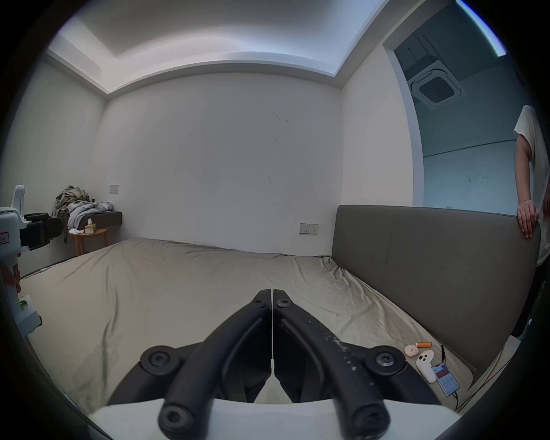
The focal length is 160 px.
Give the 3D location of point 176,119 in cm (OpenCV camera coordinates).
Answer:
(-101.5, -103.3, 124.9)

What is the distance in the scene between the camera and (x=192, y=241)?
1382mm

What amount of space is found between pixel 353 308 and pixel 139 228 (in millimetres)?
1937

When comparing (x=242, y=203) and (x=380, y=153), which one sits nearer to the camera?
(x=380, y=153)

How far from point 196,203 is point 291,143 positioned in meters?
1.021

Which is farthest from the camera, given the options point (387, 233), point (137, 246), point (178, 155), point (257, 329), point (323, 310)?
point (178, 155)

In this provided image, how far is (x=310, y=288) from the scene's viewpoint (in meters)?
0.849

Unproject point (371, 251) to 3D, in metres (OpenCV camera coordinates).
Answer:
(0.591, 0.188, 0.874)

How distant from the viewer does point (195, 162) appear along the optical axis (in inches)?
51.94

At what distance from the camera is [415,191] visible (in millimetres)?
635

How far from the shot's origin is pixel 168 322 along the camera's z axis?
0.419 m

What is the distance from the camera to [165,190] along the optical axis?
131.2 cm

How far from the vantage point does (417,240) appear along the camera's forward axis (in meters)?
0.534

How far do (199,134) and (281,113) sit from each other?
0.810 m

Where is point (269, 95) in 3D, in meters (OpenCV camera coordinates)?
(-0.059, -1.259, 1.318)

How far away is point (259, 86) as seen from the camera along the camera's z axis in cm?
129.9

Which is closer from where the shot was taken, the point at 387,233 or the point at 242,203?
the point at 387,233

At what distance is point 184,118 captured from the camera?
4.129ft

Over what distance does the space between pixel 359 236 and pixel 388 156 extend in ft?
1.878

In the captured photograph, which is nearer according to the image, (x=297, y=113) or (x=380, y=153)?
(x=380, y=153)

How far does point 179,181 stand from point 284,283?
1.267 metres

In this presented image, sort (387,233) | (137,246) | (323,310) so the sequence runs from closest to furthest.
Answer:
(323,310) → (387,233) → (137,246)

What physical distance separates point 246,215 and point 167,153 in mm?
1019
